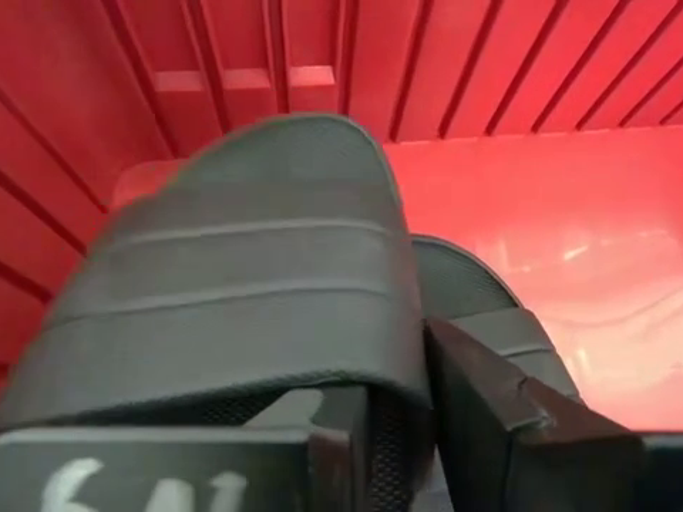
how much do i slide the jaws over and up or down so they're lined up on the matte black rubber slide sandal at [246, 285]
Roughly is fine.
left: 0.04 metres and up: 0.01 metres
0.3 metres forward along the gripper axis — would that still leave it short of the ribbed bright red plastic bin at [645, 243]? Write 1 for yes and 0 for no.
0
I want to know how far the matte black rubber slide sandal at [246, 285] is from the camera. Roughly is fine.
0.10 metres
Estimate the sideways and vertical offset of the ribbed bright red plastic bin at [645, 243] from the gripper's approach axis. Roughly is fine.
right: 0.17 metres and down: 0.03 metres
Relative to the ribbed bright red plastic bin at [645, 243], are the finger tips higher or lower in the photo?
lower
